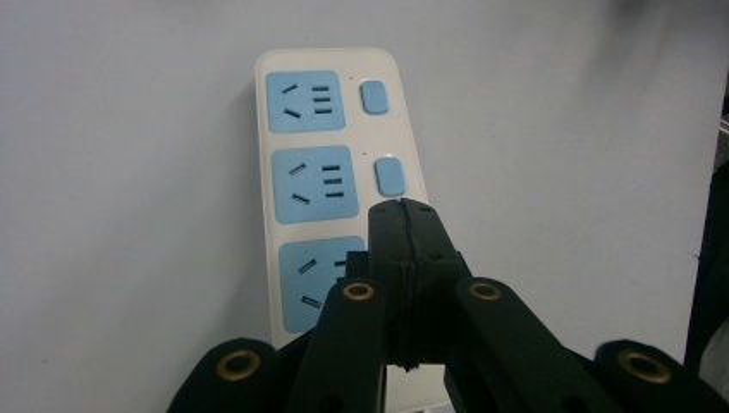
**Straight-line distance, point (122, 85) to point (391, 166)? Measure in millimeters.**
approximately 152 mm

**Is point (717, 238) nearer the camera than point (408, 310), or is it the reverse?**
point (408, 310)

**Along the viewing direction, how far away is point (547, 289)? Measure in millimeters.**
approximately 189 mm

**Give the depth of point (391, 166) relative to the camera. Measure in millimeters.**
approximately 168 mm

